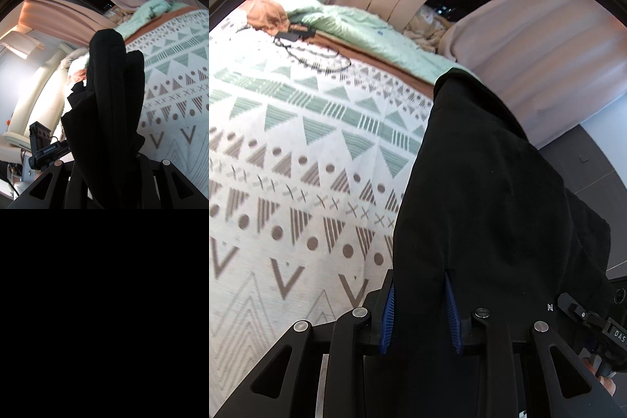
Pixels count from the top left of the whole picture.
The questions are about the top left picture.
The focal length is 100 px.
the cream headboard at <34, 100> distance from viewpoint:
109.1 centimeters
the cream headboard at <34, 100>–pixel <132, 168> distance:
141.9 centimeters
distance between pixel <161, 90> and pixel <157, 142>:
15.7 centimeters
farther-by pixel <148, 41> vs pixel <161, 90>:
18.5 centimeters
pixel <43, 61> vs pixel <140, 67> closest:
pixel <140, 67>
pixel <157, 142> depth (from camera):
20.7 centimeters
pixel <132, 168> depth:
6.7 centimeters
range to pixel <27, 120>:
97.6 centimeters
